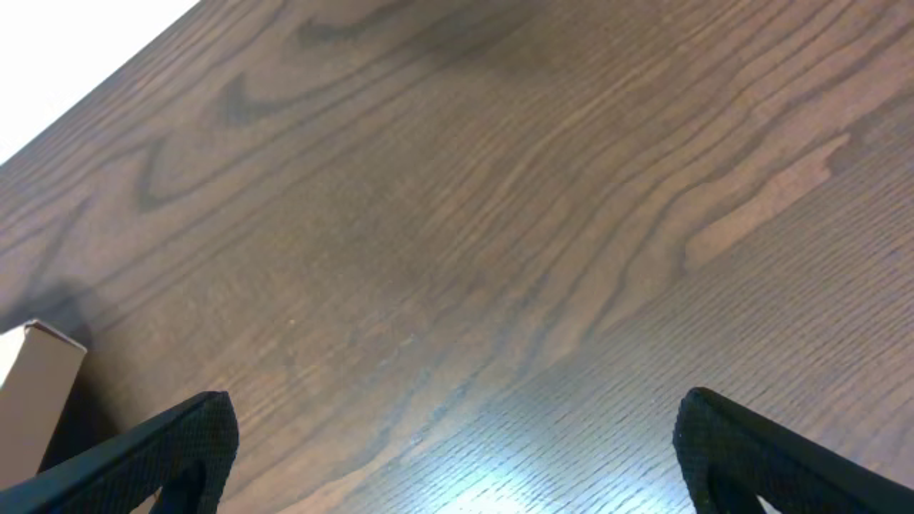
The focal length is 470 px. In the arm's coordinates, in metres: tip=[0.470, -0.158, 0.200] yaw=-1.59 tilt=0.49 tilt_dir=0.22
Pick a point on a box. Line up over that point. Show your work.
Box: pixel (43, 356)
Spot straight below the gripper: (494, 324)
Offset right in the image ~ -0.297 m
Offset up in the image ~ -0.023 m
Image right, in the arm's axes = (cos(yaw), sin(yaw)) = (cos(-1.59), sin(-1.59)) = (-0.019, -1.000)
Image up, in the arm's axes = (-sin(yaw), cos(yaw)) = (1.000, -0.019)
Move = offset right * image right + offset up * image up = -0.297 * (-0.019, -1.000) + (-0.023) * (1.000, -0.019) = (-0.017, 0.297) m
Target = tip + move = (0.470, -0.158) + (-0.017, 0.297) = (0.453, 0.139) m
Distance to move = sqrt((-0.017)**2 + 0.297**2) = 0.297 m
Lined up already (within 0.02 m)? 0.297 >= 0.02, so no
